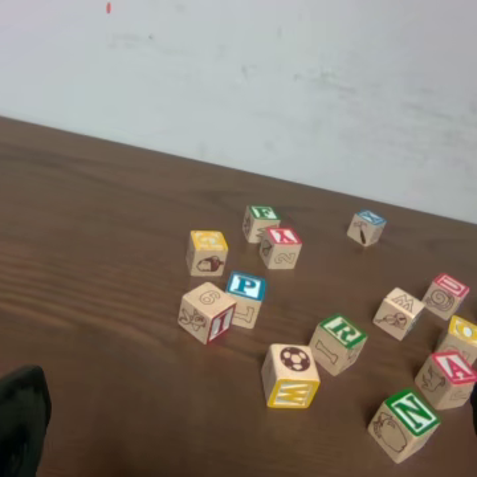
Prompt: Suppose the plain-topped block near (400, 309) gets flicked horizontally so it leaves the picture as soon as possible. Does it go left or right?
Response: right

Prompt: To move the plain-topped block near (400, 309) farther from the frame's centre, would a right or left pan of the camera help?
Response: left

